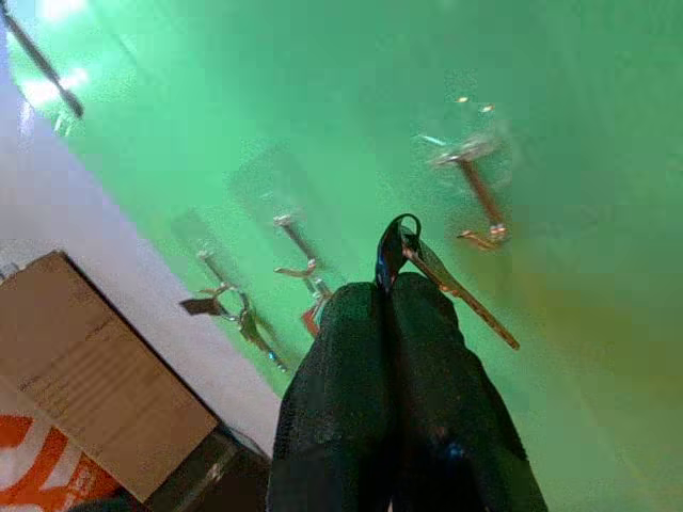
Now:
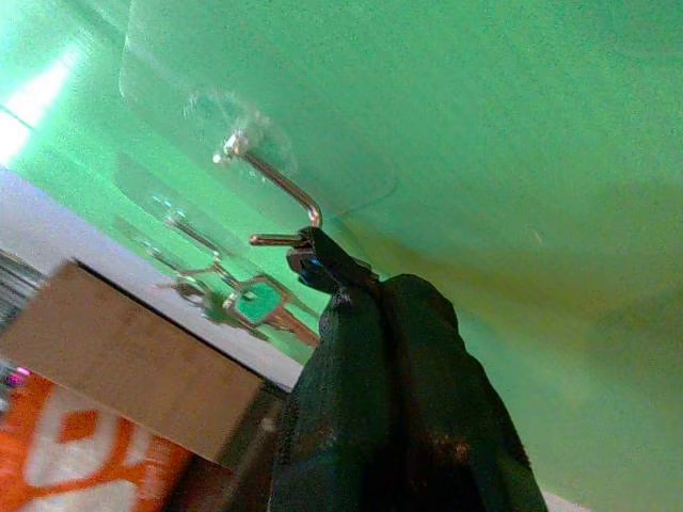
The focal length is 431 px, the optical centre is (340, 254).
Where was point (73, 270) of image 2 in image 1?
[57, 264]
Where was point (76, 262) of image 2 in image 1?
[64, 257]
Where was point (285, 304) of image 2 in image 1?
hidden
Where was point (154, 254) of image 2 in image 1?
[200, 264]
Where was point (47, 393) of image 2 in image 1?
out of view
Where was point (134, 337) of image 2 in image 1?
[100, 347]
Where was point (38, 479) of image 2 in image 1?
out of view
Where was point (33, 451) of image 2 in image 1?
out of view
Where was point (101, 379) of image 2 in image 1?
[51, 384]
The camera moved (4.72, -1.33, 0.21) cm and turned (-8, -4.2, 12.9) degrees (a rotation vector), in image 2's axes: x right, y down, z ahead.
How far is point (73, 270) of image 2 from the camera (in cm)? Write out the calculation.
Same point in image 1: (57, 264)
Lens distortion: small
Without the rotation = (57, 264) rotated by (8, 4.2, -12.9) degrees = (103, 262)
Disparity in x = 103 - 73 = 30 px
Pixels from centre = 103 - 340 = -237 px
Depth = (focal length * move right - pixels from centre * move ahead) / disparity = (431 * 4.72 - (-237) * 0.21) / 30 = (2034.32 - (-49.77)) / 30 = 2084.09 / 30 = 69.5 cm
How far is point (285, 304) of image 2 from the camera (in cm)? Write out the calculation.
Same point in image 1: hidden, so can't triangulate
Depth ~ 18.8 cm
